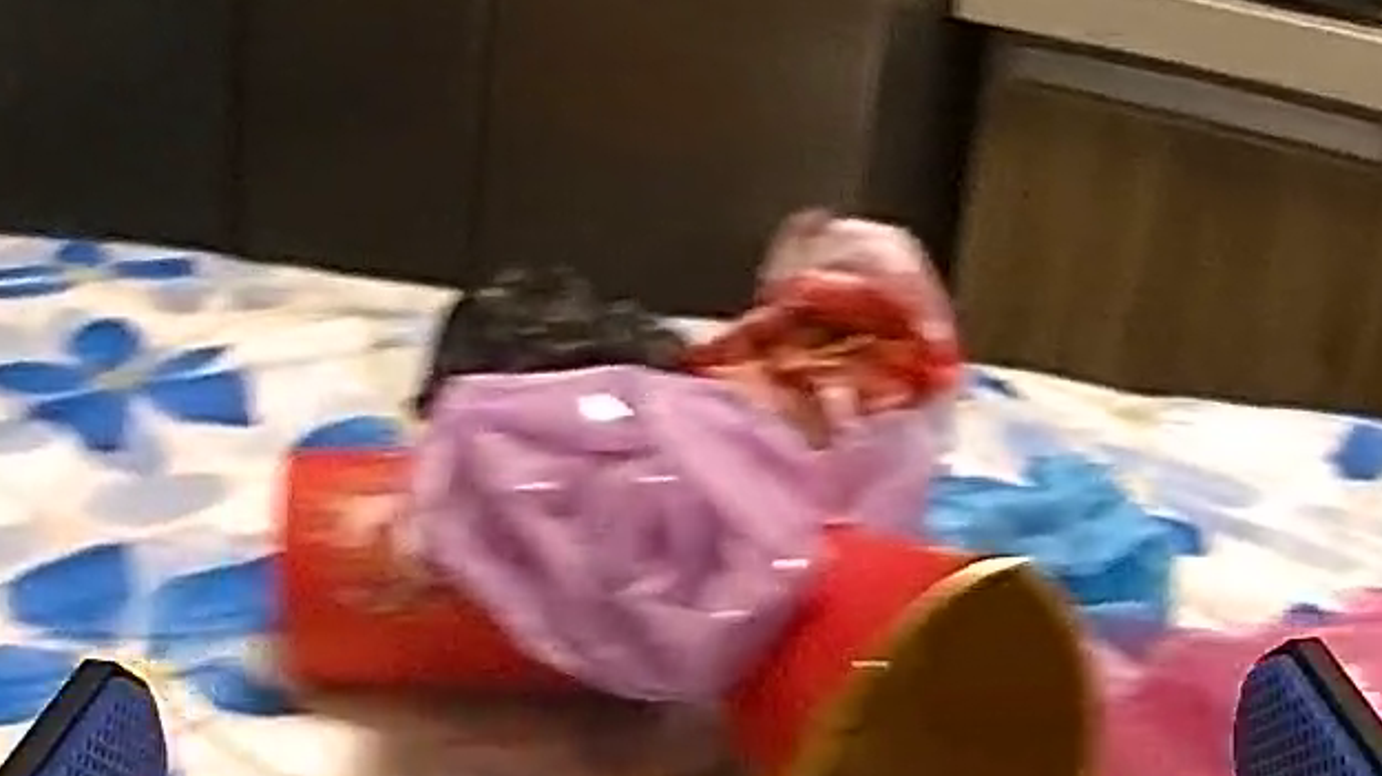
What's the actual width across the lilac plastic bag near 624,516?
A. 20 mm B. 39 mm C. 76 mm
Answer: C
